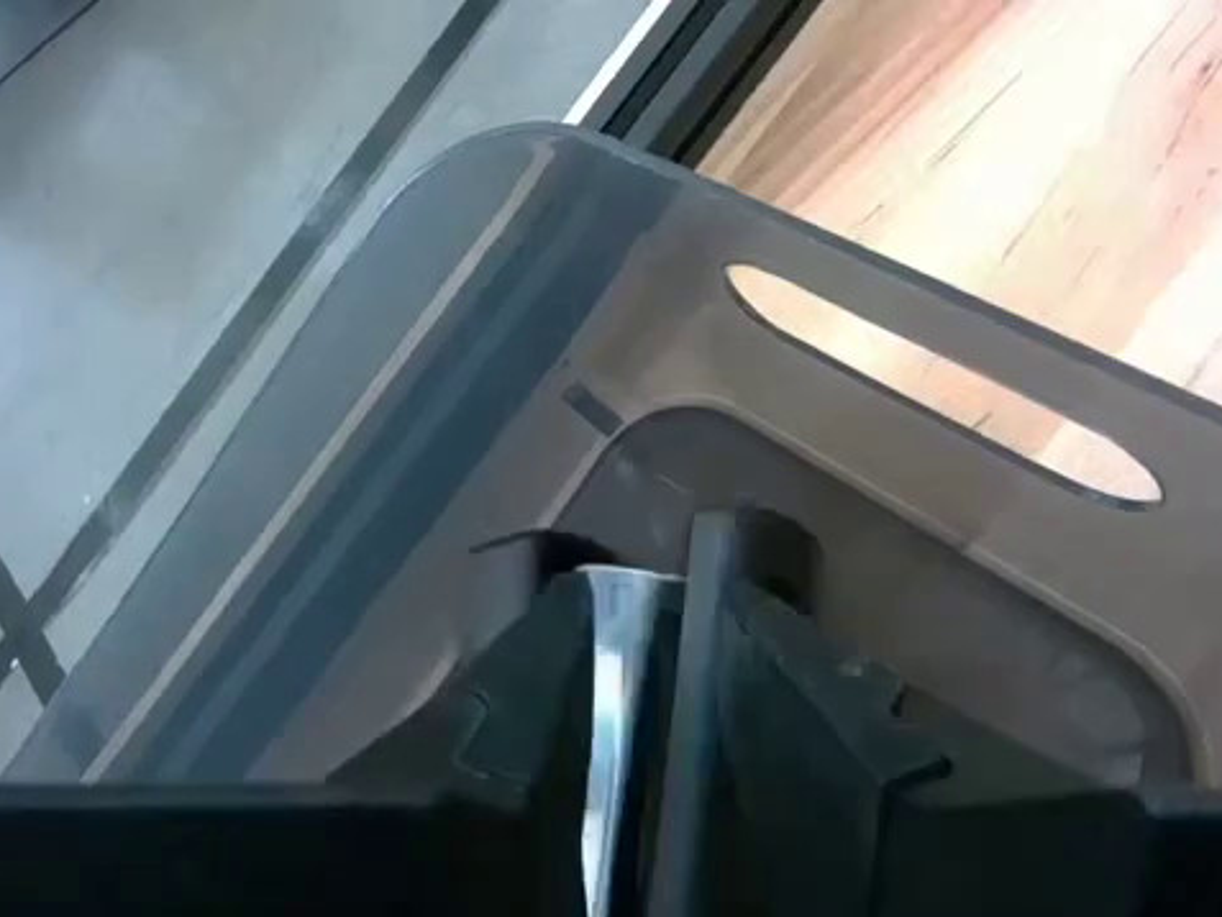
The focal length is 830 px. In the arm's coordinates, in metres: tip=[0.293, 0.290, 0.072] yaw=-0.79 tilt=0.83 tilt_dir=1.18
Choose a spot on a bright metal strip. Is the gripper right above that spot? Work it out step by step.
Bright metal strip: pixel (613, 705)
Spot straight below the gripper: (655, 611)
Error right in the picture ≈ 0.000 m
Error up in the picture ≈ -0.013 m
Picture right, in the arm's axes = (cos(yaw), sin(yaw)) = (cos(-0.79), sin(-0.79)) = (0.704, -0.710)
Picture up, in the arm's axes = (-sin(yaw), cos(yaw)) = (0.710, 0.704)
Move = error right * picture right + error up * picture up = 0.000 * (0.704, -0.710) + (-0.013) * (0.710, 0.704) = (-0.009, -0.009) m
Target = tip + move = (0.293, 0.290) + (-0.009, -0.009) = (0.284, 0.281) m
Length of the move = sqrt((-0.009)^2 + (-0.009)^2) = 0.013 m
Lined up (within 0.02 m)? 0.013 < 0.02, so yes
